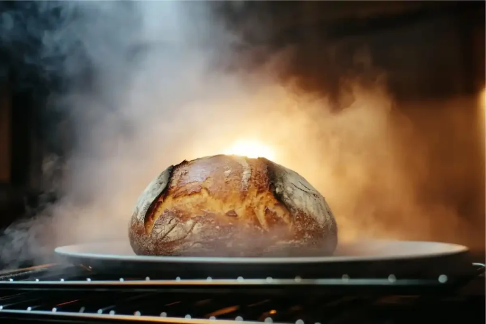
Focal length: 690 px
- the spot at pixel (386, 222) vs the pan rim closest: the pan rim
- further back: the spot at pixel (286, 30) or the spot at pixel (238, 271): the spot at pixel (286, 30)
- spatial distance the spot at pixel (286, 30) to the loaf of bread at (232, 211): 20 cm
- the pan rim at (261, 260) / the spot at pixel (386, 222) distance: 16 cm
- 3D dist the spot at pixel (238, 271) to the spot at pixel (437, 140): 22 cm
